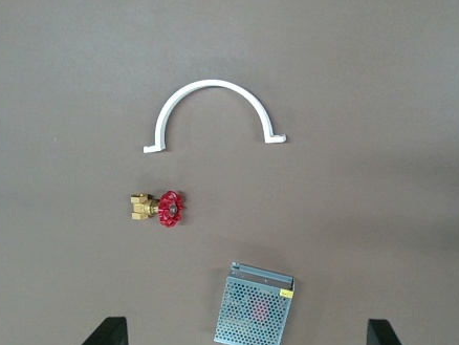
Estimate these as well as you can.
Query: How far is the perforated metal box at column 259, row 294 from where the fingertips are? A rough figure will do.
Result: From the fingertips, the distance to the perforated metal box at column 259, row 294 comes to 44 centimeters.
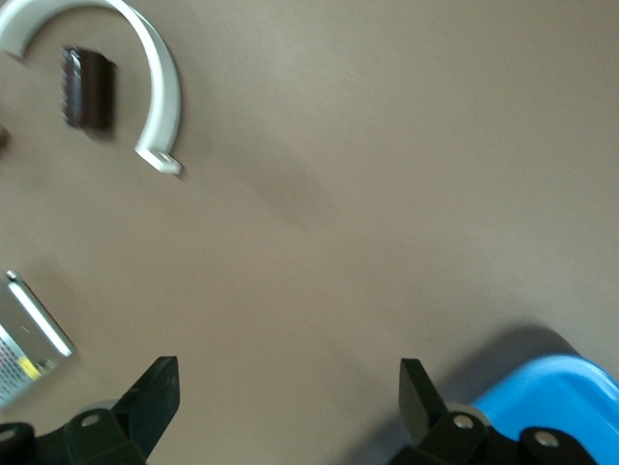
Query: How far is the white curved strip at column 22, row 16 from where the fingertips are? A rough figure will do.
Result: From the fingertips, the distance to the white curved strip at column 22, row 16 comes to 36 centimeters.
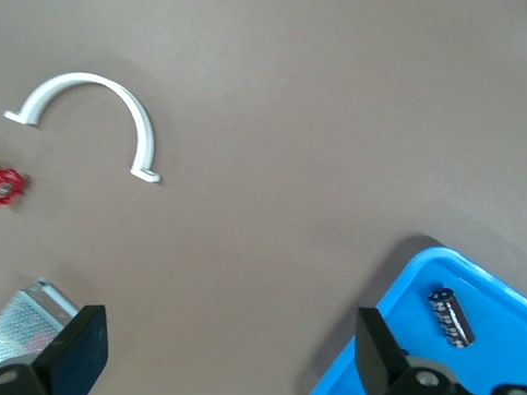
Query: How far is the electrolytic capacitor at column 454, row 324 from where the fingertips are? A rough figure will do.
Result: From the fingertips, the distance to the electrolytic capacitor at column 454, row 324 comes to 40 centimeters.
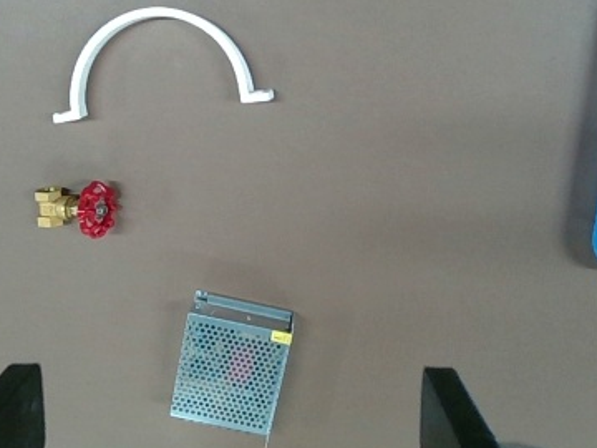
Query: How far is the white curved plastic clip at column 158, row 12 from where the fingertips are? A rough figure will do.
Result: From the fingertips, the distance to the white curved plastic clip at column 158, row 12 comes to 45 centimeters.
